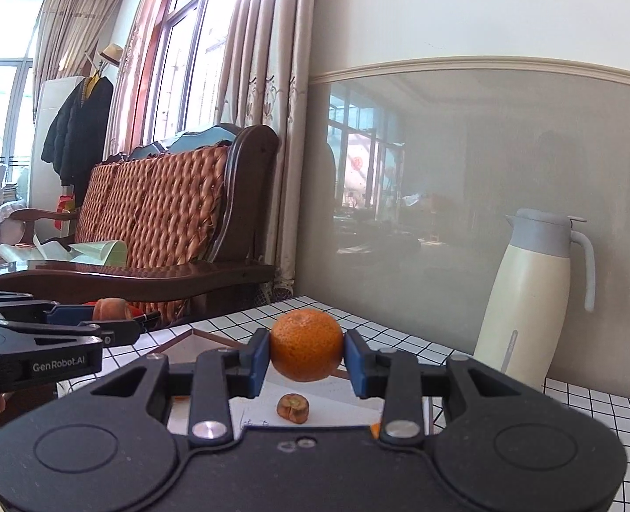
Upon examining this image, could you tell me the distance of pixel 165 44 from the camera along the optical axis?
1666 mm

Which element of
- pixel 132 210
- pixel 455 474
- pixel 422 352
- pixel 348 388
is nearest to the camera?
pixel 455 474

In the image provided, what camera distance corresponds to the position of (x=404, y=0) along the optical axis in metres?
0.588

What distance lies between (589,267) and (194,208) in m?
0.820

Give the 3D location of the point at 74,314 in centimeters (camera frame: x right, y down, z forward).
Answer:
(-18.0, 4.3, 19.4)

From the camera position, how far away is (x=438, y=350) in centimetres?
54.7

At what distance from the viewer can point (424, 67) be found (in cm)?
57.9

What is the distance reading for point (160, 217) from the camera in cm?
87.8

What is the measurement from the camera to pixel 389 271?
2.217ft

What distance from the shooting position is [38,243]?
1220 millimetres

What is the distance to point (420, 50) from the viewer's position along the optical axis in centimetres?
58.8

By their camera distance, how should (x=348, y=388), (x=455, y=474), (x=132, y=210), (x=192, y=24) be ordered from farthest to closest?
1. (x=192, y=24)
2. (x=132, y=210)
3. (x=348, y=388)
4. (x=455, y=474)

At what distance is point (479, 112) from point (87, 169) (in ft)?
7.464

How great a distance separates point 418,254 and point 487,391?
0.581 m

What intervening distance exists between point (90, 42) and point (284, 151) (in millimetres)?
3547

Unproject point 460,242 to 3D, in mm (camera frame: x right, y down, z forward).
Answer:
(274, -25, 574)

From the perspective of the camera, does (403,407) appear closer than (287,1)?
Yes

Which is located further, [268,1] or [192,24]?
[192,24]

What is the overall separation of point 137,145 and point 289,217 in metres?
1.551

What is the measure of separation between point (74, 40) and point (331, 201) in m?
3.764

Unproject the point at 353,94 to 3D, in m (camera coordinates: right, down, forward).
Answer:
(0.092, -0.377, 0.698)

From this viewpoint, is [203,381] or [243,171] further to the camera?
[243,171]

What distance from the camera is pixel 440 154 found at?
585mm
